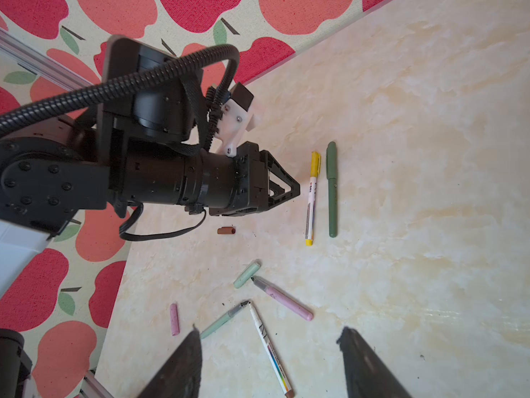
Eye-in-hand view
<question>from the fingertips, is the pale green pen located at <235, 310> under 200 mm away
Yes or no?</question>
<answer>no</answer>
<question>Is the fingertip distance to the pink pen located at <264, 286> shorter than 100 mm? Yes or no?</question>
<answer>no</answer>
